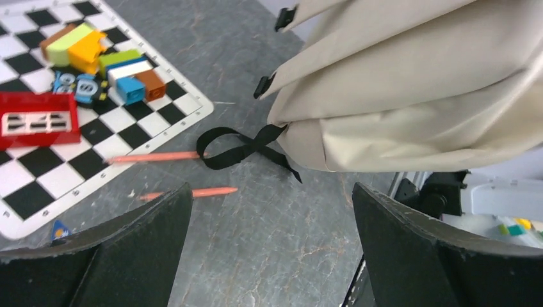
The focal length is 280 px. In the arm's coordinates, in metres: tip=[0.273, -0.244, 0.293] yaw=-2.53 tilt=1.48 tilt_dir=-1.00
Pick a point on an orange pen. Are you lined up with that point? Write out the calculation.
Orange pen: pixel (184, 155)
Where the gripper would land, going straight down: (191, 277)
Gap right in the picture ≈ -0.042 m
Gap up in the picture ≈ 0.176 m
Picture right, in the arm's axes = (cos(yaw), sin(yaw)) = (cos(-2.53), sin(-2.53)) = (-0.819, -0.574)
Picture up, in the arm's axes = (-sin(yaw), cos(yaw)) = (0.574, -0.819)
Move = gap right × picture right + gap up × picture up = -0.042 × (-0.819, -0.574) + 0.176 × (0.574, -0.819) = (0.135, -0.120) m
New position = tip + move = (0.273, -0.244) + (0.135, -0.120) = (0.408, -0.364) m
Distance to move = √(0.135² + (-0.120)²) = 0.181 m
Lined up (within 0.02 m)? 0.181 ≥ 0.02, so no
